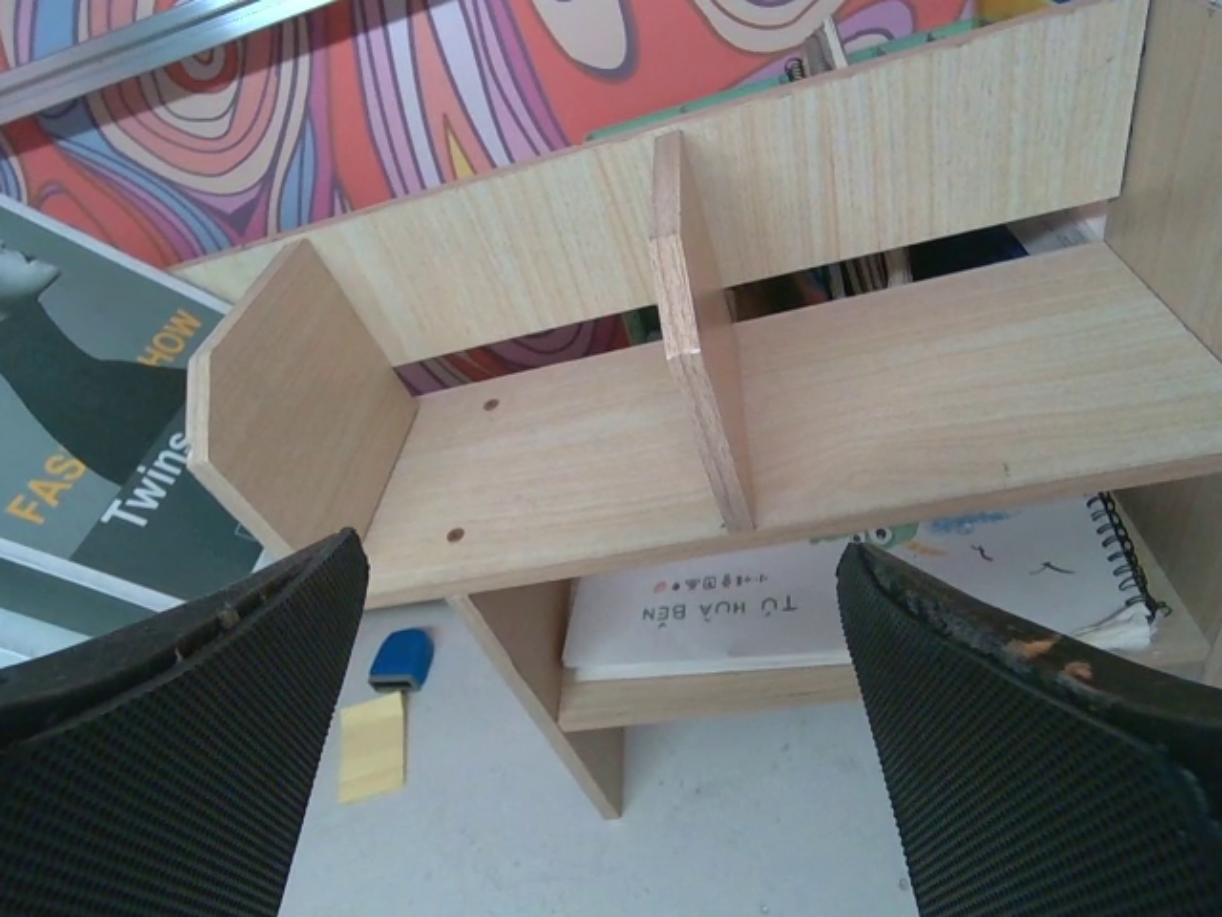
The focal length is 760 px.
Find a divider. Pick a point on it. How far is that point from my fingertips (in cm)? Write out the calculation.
Where the fingertips would meet: pixel (600, 555), depth ≈ 14.9 cm
Divider: pixel (694, 300), depth ≈ 25.1 cm
Ahead = object depth - fingertip depth = 25.1 - 14.9 = 10.2 cm
Right of the fingertips ≈ 3.0 cm
Down from the fingertips ≈ -7.2 cm
Total distance = sqrt(ahead^2 + right^2 + down^2) = sqrt(10.2^2 + 3.0^2 + (-7.2)^2) = 12.8 cm
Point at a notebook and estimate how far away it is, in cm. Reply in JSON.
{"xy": [1054, 564], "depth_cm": 36.0}
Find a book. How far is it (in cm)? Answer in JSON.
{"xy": [104, 511], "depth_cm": 29.6}
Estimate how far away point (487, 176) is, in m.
0.35
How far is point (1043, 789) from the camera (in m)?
0.08
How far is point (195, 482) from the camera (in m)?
0.32
